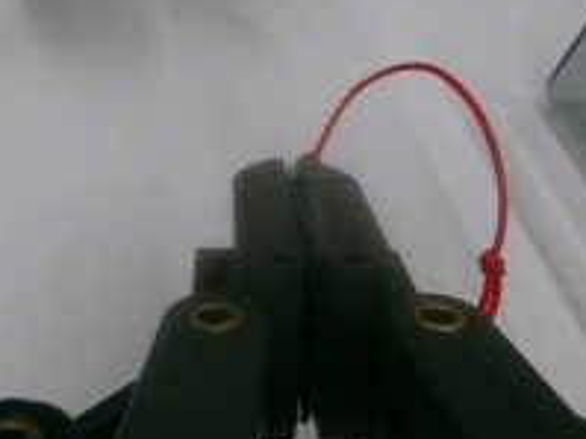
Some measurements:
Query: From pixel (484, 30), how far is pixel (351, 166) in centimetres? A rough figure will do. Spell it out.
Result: Eight centimetres
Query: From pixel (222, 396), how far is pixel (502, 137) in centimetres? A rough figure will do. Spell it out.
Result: Fifteen centimetres
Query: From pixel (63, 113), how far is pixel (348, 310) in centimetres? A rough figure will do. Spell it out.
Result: Eleven centimetres
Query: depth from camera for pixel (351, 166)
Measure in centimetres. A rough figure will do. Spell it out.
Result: Seventeen centimetres
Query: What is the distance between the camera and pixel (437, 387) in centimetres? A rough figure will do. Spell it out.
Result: Six centimetres
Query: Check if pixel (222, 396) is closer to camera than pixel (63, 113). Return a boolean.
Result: True
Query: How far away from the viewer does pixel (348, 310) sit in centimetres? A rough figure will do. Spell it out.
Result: Eight centimetres
